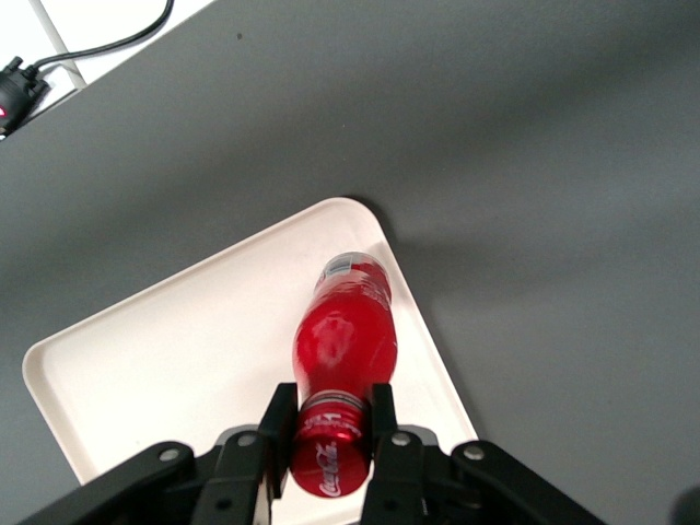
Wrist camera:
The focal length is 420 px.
depth check: the point at (279,403) vs the bottle at (341,340), which is farther
=> the bottle at (341,340)
What is the distance between the camera and the point at (613,443)? (in millimetres)
=> 335 millimeters
Give me the range from the camera to the point at (86,470). (in millimetres)
=> 403 millimeters
